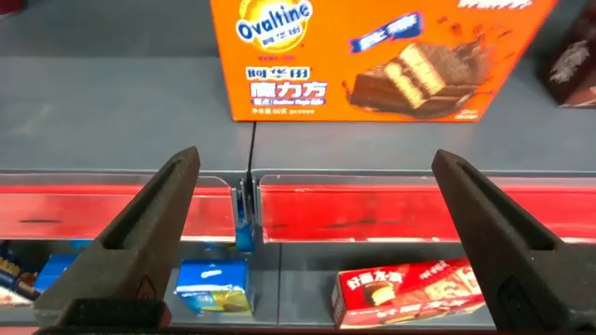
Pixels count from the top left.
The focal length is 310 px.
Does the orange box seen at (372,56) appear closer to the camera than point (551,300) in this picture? no
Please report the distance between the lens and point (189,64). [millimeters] 257
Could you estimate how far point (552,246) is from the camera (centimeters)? 7.7
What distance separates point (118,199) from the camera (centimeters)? 19.4
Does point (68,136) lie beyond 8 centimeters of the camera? yes
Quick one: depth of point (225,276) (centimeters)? 43.0
